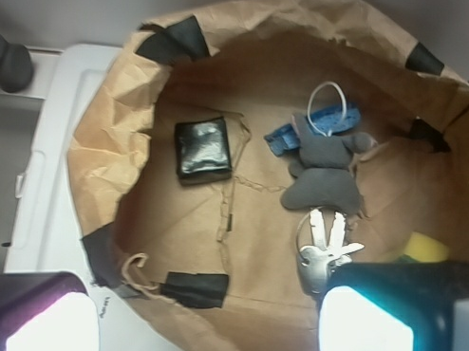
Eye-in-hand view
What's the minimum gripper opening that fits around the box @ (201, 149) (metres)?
~0.041 m
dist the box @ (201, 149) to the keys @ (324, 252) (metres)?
~0.126 m
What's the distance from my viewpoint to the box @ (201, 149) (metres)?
~0.238 m
